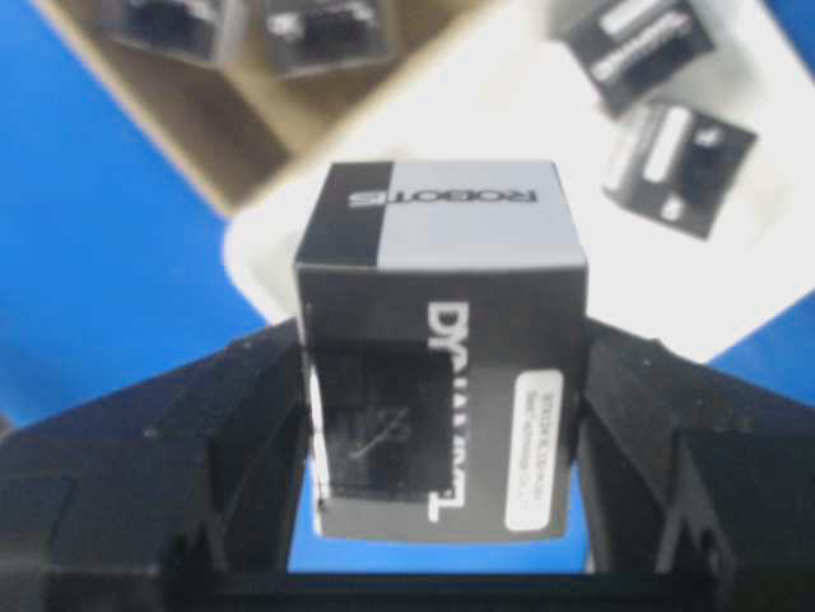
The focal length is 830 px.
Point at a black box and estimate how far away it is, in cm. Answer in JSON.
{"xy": [439, 270], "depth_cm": 12.4}
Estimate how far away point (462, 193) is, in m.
0.148
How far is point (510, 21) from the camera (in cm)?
41.4
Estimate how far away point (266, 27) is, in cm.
37.6
